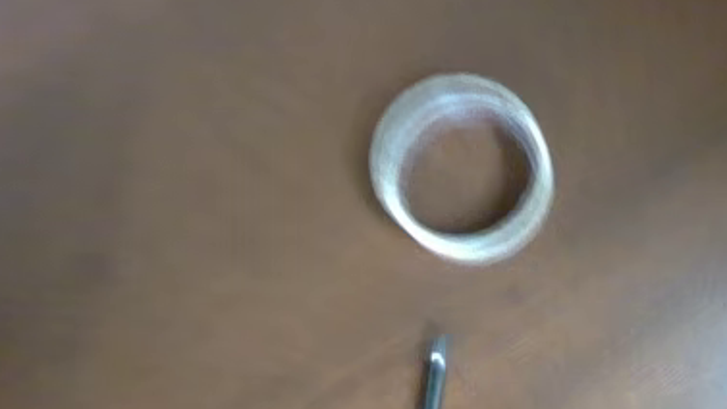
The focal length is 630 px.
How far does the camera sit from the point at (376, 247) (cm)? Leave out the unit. 38
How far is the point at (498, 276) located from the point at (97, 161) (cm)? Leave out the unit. 26
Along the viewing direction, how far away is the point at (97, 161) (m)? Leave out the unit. 0.42
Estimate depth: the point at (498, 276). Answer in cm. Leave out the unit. 37
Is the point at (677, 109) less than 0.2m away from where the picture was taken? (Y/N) N
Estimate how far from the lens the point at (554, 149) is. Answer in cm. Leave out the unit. 38
